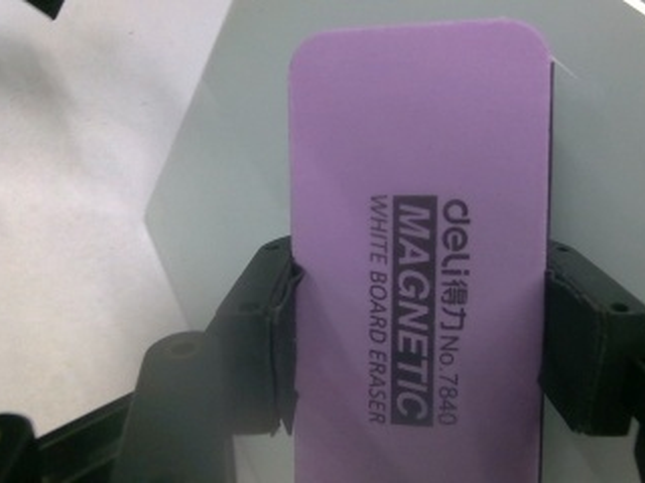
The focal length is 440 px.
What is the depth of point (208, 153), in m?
0.196
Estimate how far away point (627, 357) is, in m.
0.070
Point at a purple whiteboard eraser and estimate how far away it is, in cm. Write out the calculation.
Pixel: (422, 97)
Opposite edges: (293, 251), (545, 251)
Span in the image = 545 - 293 = 252 px
Real span ~ 4.8 cm
Distance from the camera = focal length * real span / span in the image = 440 * 4.8 / 252 = 8.4 cm
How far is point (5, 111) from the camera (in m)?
0.267
